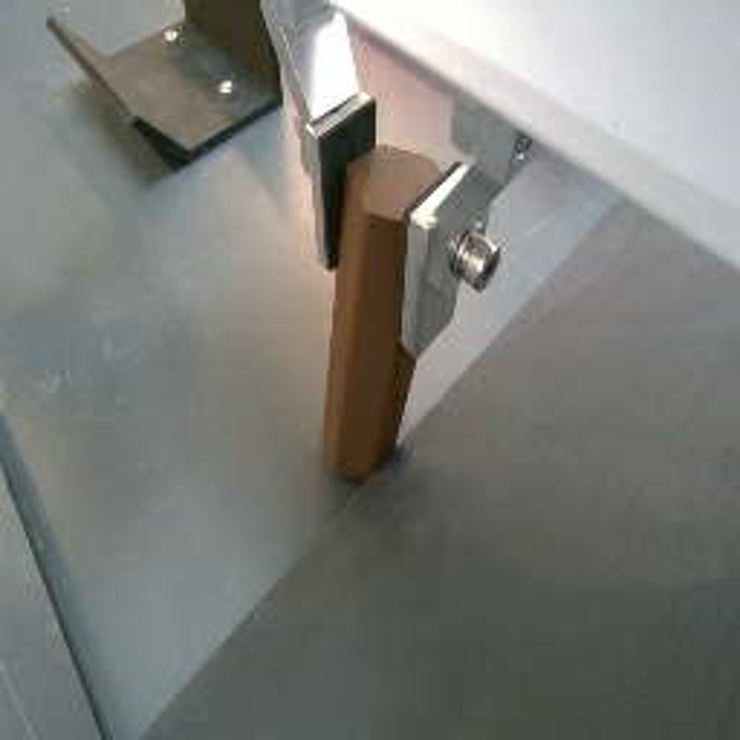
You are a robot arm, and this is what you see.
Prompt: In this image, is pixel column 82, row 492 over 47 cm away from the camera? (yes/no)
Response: no

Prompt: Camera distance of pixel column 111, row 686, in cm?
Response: It's about 16.3 cm away.

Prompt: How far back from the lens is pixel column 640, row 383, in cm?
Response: Roughly 13.4 cm.

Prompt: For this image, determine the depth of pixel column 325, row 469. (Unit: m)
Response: Approximately 0.202 m.

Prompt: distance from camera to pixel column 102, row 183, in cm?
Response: Pixel column 102, row 183 sits about 28.5 cm away.

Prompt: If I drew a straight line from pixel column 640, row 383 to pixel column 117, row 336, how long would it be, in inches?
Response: About 9.2 in apart.

